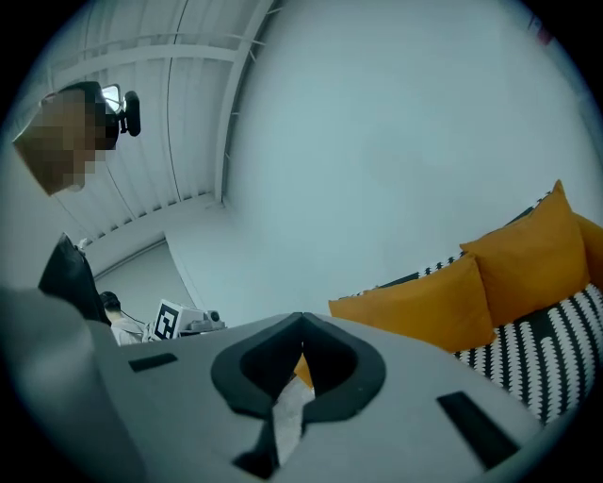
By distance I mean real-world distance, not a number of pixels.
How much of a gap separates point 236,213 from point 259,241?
67.0 cm

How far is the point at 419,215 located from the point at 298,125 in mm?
947

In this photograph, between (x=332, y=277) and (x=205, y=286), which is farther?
(x=205, y=286)

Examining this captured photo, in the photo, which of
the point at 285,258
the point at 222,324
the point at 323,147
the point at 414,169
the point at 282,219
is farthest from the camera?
the point at 285,258

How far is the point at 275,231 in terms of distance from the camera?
147.2 centimetres

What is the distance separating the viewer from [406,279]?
2.319 feet

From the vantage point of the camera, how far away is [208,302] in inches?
57.30

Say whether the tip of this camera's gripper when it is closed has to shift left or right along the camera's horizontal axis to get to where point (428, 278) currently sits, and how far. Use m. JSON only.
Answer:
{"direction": "right", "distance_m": 0.513}

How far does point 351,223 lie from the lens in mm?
861

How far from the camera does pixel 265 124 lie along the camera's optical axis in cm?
101.3

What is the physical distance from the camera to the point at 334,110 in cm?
64.2

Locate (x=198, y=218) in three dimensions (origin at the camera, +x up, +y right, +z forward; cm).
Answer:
(34.6, -157.8, 183.5)

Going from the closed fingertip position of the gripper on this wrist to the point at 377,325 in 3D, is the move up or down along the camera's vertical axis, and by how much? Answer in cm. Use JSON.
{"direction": "down", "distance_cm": 43.6}

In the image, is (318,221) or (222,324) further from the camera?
(318,221)

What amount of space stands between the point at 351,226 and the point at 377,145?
1.588 ft

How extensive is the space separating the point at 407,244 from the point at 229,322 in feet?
6.249

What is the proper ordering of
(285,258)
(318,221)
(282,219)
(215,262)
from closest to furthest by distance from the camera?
(318,221)
(282,219)
(285,258)
(215,262)

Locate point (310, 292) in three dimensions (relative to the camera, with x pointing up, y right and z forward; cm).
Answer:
(-53.6, 7.0, 143.5)

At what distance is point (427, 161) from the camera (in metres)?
0.464

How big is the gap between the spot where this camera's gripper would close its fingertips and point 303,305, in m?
1.677

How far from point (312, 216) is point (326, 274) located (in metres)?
0.507

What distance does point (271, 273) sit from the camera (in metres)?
1.856

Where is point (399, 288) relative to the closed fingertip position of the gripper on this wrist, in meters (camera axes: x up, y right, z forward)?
(-0.161, 0.443, 0.459)

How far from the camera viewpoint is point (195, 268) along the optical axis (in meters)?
1.553

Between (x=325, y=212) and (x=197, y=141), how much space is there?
175.5cm

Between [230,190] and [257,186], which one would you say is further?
[230,190]

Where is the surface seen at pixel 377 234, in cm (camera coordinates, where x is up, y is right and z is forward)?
(4.1, 42.9, 77.5)
